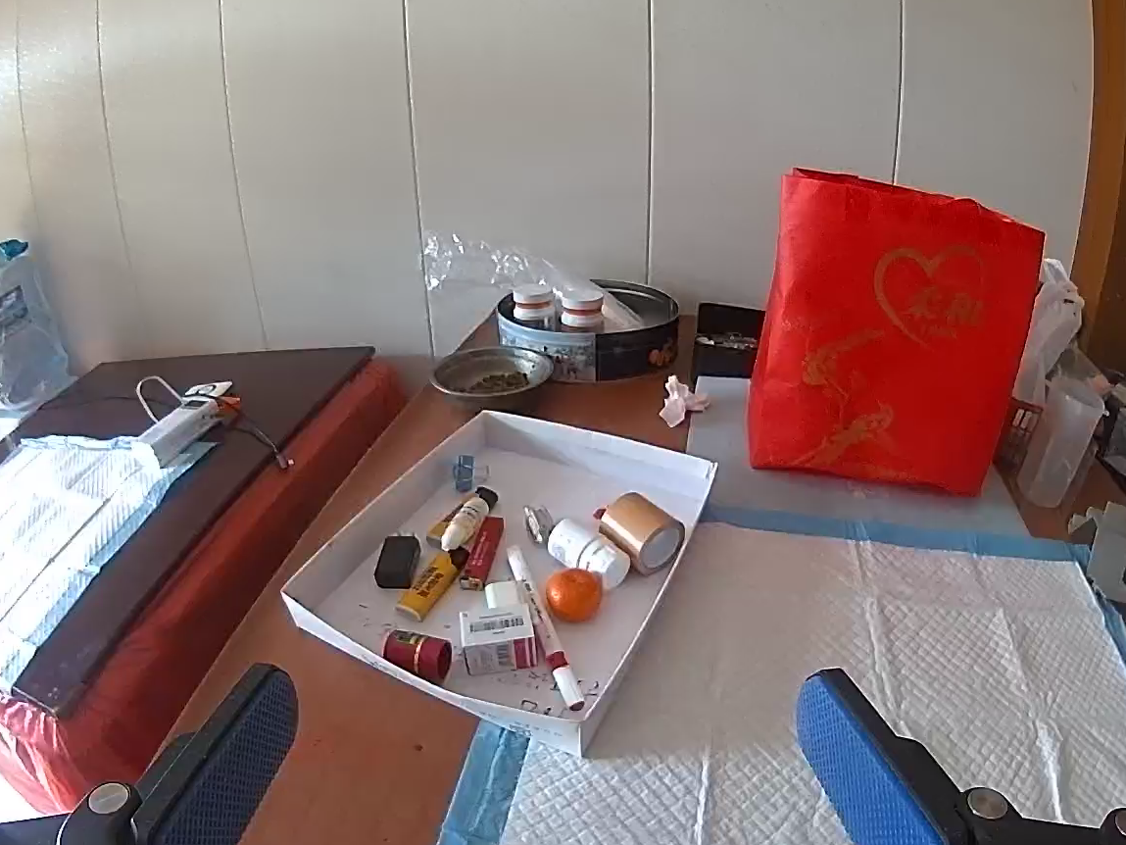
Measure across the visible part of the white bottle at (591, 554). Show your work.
Physical size ≈ 6.9 cm
Opposite edges: (549, 532), (626, 573)
Apparent size = √((626 - 549)² + (573 - 532)²) = 87 px
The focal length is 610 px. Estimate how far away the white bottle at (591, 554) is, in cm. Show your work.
Depth = focal length · physical size / apparent size = 610 · 6.9 / 87 = 48.4 cm
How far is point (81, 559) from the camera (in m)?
0.613
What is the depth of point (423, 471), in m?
0.557
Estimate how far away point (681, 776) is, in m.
0.339
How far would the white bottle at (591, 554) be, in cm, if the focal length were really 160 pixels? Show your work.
Depth = focal length · physical size / apparent size = 160 · 6.9 / 87 = 12.7 cm
